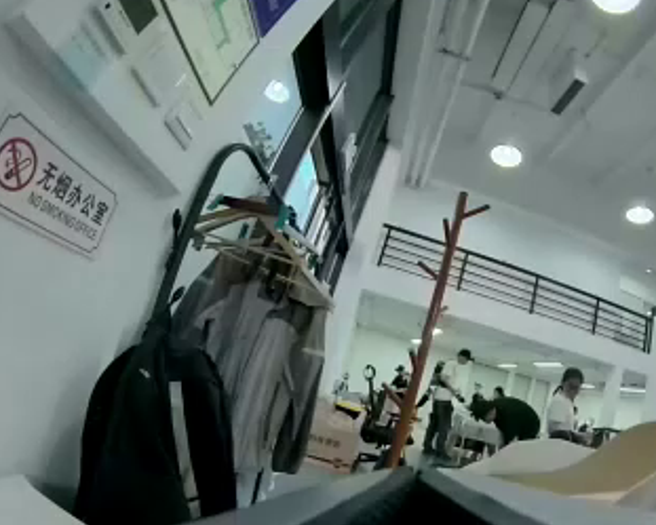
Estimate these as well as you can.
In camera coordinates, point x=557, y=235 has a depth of 5.17 metres.
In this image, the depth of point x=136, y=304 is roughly 0.61 metres.
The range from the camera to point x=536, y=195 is 5.03 metres.
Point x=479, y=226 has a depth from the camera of 5.41 metres.
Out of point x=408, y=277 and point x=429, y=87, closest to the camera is point x=429, y=87.
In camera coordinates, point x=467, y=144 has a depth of 5.01 metres.
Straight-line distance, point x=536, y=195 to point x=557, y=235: 0.97 metres.
